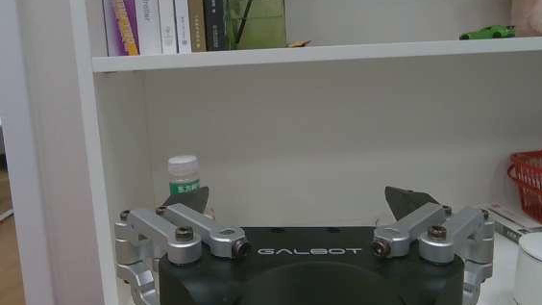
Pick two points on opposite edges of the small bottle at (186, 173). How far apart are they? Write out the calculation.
Physical size ≈ 3.8 cm
Edges: (171, 175), (198, 173)
Size in the image = √((198 − 171)² + (175 − 173)²) = 27 px
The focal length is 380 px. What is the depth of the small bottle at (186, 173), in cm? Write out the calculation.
Distance = focal length × physical size / size in the image = 380 × 3.8 / 27 = 53.5 cm
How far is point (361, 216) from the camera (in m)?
0.779
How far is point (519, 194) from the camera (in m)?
0.772
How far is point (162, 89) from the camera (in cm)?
71.6
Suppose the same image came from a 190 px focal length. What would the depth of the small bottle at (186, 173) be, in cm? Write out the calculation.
Distance = focal length × physical size / size in the image = 190 × 3.8 / 27 = 26.7 cm
